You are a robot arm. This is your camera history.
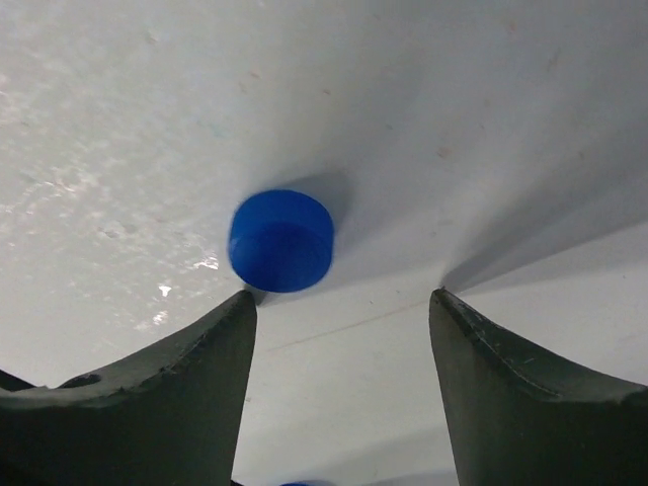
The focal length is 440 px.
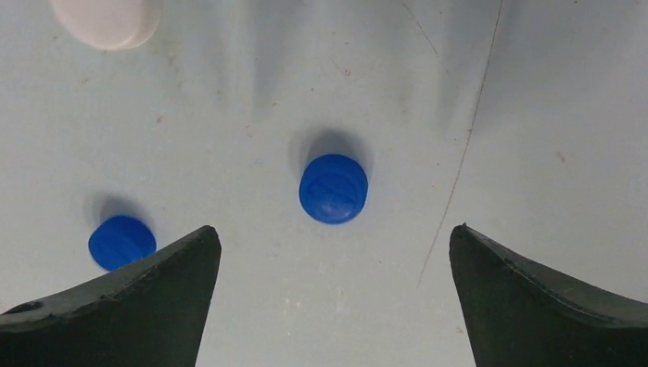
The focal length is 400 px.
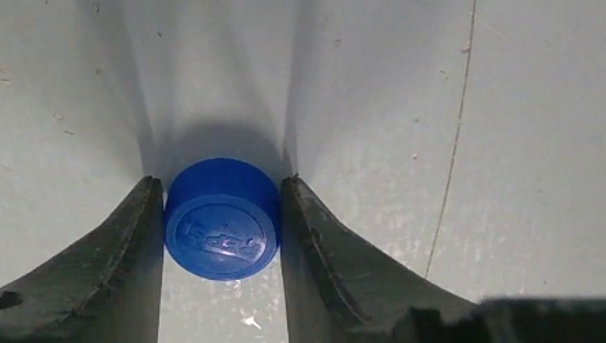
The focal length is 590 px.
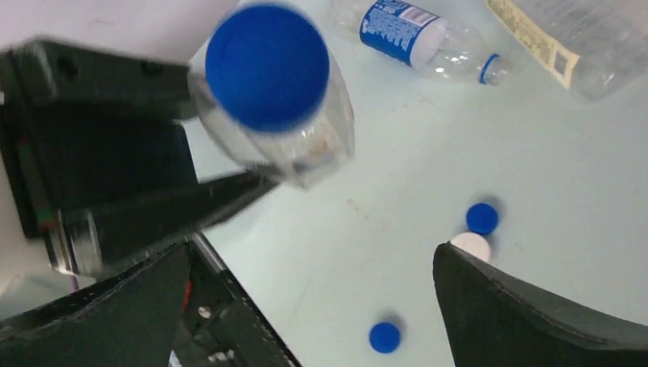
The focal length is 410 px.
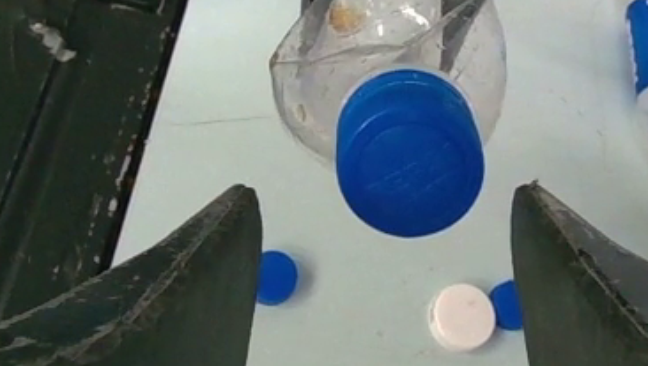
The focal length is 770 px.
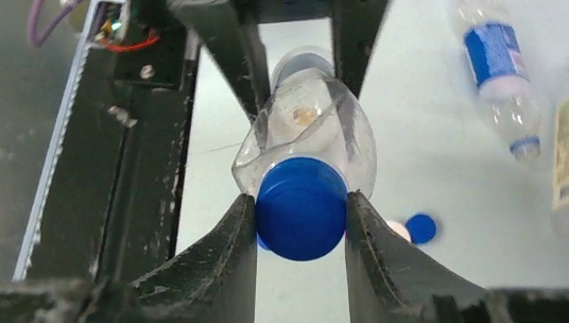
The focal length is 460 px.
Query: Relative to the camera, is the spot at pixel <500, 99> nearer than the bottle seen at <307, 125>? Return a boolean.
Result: False
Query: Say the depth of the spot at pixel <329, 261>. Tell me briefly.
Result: Around 0.445 meters.
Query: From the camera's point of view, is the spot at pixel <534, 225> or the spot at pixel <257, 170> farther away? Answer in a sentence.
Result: That would be the spot at pixel <534, 225>.
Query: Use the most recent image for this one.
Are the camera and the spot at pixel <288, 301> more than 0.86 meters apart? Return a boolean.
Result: False
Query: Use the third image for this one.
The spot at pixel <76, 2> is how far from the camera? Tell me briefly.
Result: Approximately 0.122 meters.
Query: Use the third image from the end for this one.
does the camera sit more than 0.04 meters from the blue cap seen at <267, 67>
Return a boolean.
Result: True
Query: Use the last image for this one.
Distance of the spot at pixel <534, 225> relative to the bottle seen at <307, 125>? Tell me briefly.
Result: roughly 0.406 meters
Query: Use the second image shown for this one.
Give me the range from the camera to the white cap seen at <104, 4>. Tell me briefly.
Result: Depth: 0.154 meters.
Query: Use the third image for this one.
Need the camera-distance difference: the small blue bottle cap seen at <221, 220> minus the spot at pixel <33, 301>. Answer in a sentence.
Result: Depth difference is 0.064 meters.
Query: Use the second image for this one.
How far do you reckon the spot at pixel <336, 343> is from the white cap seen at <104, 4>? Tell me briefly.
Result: approx 0.196 meters
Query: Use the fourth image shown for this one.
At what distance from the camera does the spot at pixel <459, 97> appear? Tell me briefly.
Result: Roughly 0.463 meters from the viewpoint.
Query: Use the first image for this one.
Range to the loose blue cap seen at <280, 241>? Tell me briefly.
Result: About 0.116 meters.
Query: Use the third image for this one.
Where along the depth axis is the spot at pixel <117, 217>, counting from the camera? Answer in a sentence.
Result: The spot at pixel <117, 217> sits about 0.114 meters away.
